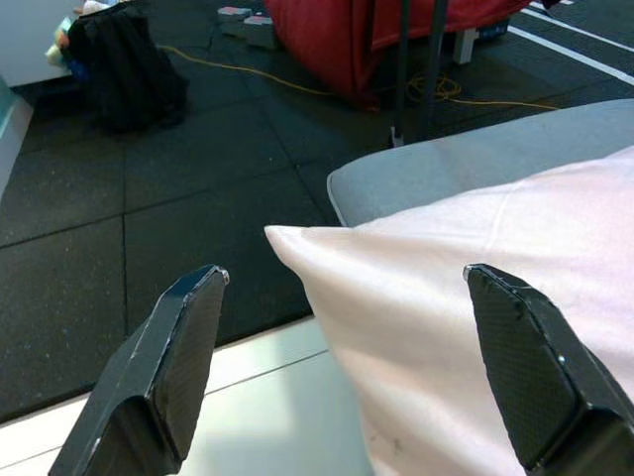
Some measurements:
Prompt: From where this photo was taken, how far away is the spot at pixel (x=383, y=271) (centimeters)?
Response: It's 22.3 centimetres away.

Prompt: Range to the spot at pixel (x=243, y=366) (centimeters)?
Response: It's roughly 79.8 centimetres from the lens.

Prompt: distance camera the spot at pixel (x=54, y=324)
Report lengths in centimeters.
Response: Estimated at 86.8 centimetres.

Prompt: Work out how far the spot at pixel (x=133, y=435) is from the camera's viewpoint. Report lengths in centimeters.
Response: Depth: 6.7 centimetres.

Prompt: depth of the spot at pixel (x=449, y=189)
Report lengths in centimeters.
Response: That's 49.0 centimetres.

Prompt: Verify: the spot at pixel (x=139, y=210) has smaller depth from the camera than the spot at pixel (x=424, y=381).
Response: no

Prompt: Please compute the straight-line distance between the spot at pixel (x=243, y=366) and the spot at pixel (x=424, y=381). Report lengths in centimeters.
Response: Looks like 64.6 centimetres.

